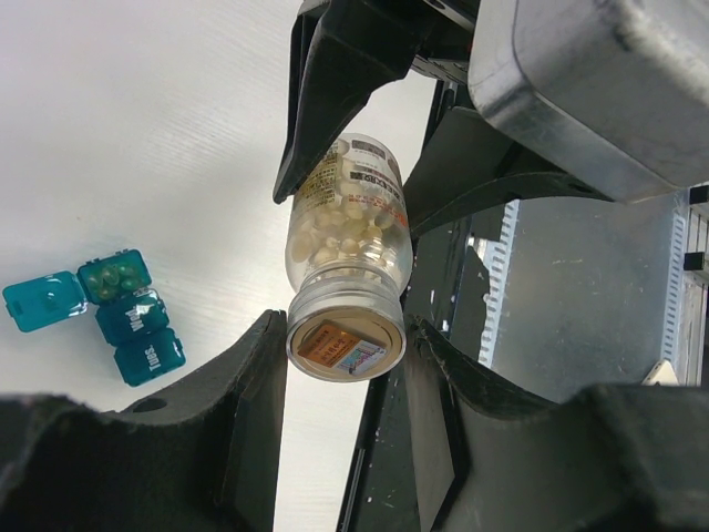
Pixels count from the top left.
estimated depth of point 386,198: 6.8 inches.
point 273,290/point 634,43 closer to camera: Point 634,43.
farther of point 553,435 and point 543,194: Point 543,194.
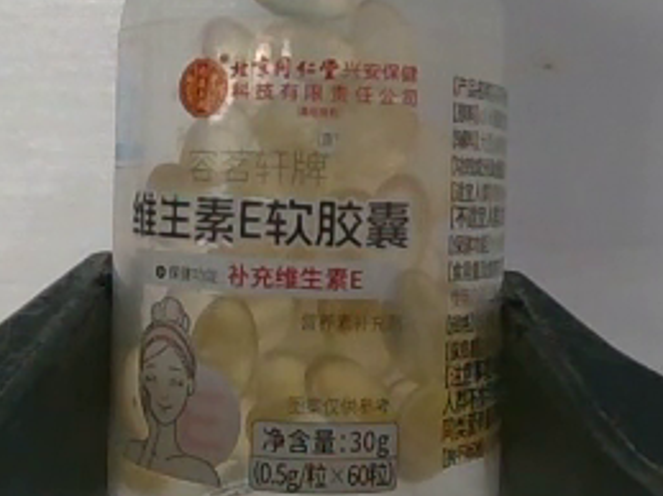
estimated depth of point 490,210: 4.7 inches.
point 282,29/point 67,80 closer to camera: Point 282,29.
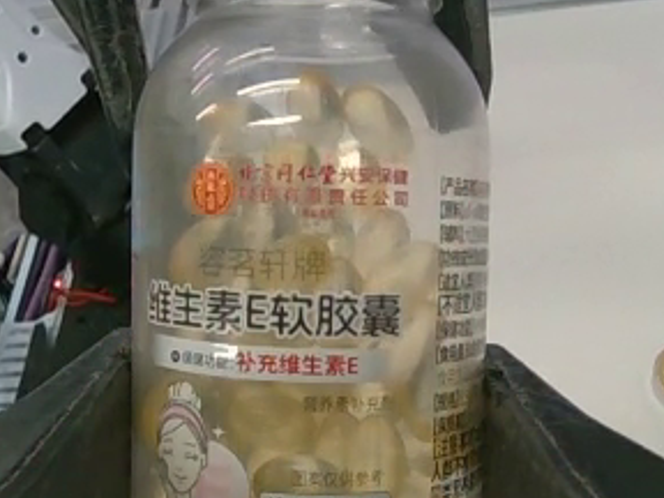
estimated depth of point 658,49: 26.0 inches.
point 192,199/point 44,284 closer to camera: Point 192,199.
